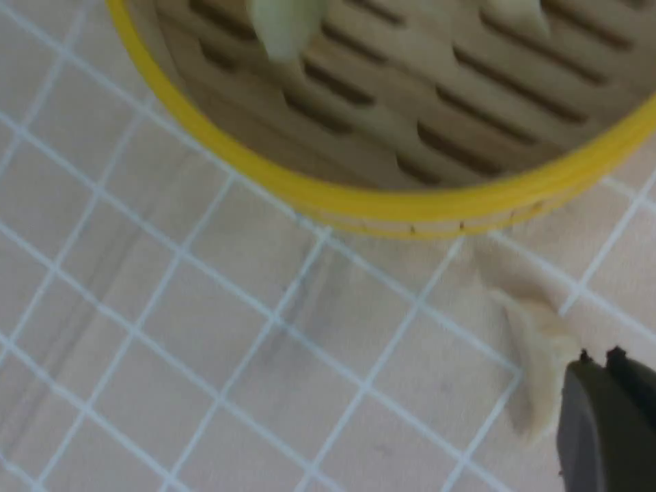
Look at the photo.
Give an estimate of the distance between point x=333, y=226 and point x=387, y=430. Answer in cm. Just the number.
9
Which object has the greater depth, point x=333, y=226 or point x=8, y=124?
point x=8, y=124
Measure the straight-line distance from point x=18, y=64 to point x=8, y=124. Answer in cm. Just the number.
3
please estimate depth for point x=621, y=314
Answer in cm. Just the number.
24
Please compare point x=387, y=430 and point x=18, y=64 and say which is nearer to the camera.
point x=387, y=430
